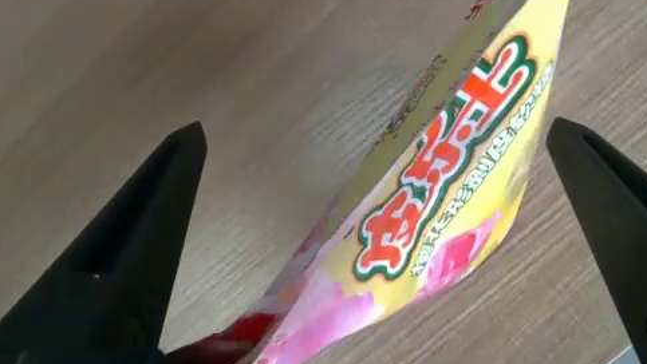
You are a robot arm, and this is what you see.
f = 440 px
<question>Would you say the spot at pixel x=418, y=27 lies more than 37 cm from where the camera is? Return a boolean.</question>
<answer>False</answer>
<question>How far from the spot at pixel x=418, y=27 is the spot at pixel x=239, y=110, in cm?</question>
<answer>Approximately 12.7 cm</answer>
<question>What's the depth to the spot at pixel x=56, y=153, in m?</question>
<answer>Approximately 0.321 m</answer>
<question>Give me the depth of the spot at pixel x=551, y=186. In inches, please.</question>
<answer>Approximately 9.2 in</answer>
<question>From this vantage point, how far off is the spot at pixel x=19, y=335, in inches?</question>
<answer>Approximately 2.6 in</answer>
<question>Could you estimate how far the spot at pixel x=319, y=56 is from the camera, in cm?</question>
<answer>Approximately 27.7 cm</answer>
